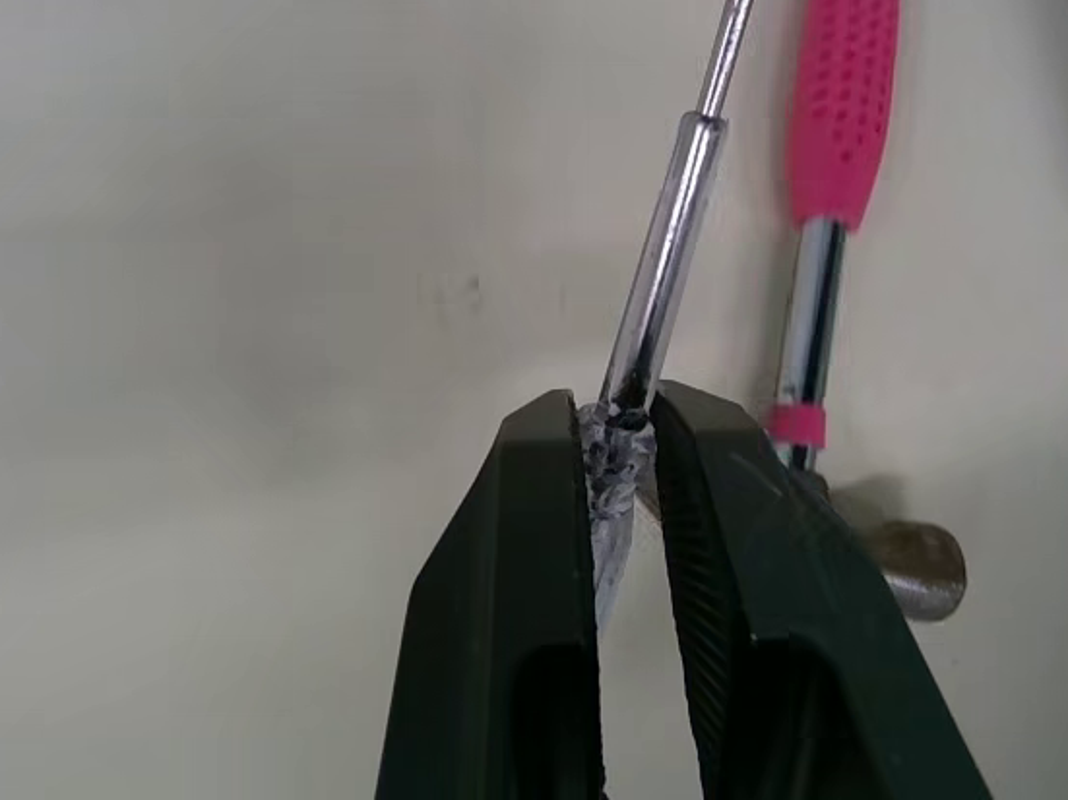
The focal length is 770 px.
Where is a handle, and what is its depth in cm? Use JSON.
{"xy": [840, 111], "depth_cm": 16.4}
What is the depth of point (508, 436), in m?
0.081
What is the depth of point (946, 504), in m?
0.168
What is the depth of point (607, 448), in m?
0.094
